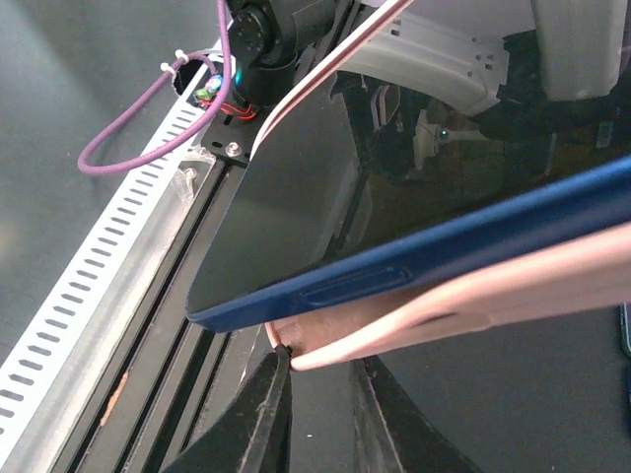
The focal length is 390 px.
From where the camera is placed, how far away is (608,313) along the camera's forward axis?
38.4cm

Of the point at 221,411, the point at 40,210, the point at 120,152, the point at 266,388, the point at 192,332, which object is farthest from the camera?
the point at 120,152

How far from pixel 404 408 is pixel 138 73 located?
1.545 ft

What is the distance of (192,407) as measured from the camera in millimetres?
294

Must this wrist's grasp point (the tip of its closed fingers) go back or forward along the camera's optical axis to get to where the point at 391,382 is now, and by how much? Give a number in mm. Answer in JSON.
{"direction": "back", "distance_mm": 22}

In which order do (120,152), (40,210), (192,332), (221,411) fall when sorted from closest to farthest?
(221,411) < (192,332) < (40,210) < (120,152)

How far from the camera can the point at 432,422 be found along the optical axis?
314 millimetres

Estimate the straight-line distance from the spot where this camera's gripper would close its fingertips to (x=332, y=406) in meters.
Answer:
0.236

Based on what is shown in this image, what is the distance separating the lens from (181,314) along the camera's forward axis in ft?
1.056

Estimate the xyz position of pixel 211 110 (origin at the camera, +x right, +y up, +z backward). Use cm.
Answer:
(-8.5, 10.8, -32.7)

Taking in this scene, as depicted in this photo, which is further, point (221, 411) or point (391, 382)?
point (221, 411)

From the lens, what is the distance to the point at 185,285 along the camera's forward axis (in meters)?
0.333

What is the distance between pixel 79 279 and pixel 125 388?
0.329 ft

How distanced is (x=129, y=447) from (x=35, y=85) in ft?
1.220

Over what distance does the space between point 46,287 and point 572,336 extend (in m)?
0.475

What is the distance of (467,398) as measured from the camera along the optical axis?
326 millimetres

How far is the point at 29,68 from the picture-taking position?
409 mm

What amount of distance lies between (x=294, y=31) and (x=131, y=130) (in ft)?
0.643

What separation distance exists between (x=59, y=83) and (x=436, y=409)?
49.1 cm

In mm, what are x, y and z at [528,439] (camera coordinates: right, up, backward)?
(182, -169, -319)

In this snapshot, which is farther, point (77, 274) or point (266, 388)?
point (77, 274)

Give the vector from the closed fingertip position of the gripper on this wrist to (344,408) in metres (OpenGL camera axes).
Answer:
(0.024, -0.104, -0.213)

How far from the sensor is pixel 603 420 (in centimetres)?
33.5

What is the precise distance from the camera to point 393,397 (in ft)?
0.221

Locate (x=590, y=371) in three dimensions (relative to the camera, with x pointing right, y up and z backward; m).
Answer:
(0.258, -0.125, -0.354)

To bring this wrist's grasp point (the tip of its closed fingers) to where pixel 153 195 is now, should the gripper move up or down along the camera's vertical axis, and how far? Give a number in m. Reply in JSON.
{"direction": "up", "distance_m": 0.073}
